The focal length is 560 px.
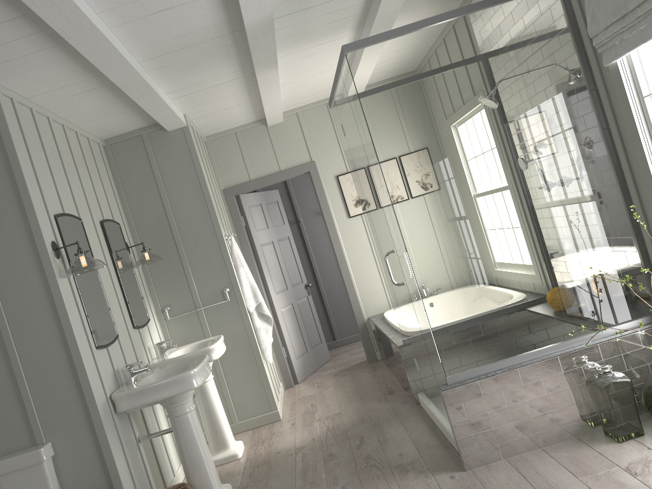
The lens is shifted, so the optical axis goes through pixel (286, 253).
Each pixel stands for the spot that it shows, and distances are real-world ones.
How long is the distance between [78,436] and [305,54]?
3.08 meters

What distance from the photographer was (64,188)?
3689 mm

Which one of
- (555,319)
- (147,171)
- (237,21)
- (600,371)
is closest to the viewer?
(600,371)

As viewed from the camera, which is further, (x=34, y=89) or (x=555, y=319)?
(x=34, y=89)

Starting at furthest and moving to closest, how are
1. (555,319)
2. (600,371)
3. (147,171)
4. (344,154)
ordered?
1. (344,154)
2. (147,171)
3. (555,319)
4. (600,371)

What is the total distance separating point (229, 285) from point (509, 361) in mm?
2556

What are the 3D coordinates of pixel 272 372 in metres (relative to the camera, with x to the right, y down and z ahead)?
(-0.13, 1.15, 5.44)

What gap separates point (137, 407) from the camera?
3533 millimetres

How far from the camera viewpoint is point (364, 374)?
5525mm

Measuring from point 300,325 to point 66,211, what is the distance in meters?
3.31

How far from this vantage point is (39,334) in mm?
3151

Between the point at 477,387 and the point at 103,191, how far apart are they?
314 cm

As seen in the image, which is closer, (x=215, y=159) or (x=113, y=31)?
(x=113, y=31)

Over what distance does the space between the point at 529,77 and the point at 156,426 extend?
10.7ft

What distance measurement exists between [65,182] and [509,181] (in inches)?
109

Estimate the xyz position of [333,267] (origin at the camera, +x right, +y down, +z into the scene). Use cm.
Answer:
(61, 18, 721)

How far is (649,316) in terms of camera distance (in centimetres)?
299

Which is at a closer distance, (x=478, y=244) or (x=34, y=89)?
(x=478, y=244)

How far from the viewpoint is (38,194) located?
326cm

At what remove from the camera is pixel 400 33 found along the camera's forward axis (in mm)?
2987

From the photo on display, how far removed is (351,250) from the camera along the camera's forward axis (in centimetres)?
590

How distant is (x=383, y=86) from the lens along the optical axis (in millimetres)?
3009

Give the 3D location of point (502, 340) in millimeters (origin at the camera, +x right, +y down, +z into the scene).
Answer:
(1157, 471, 3022)
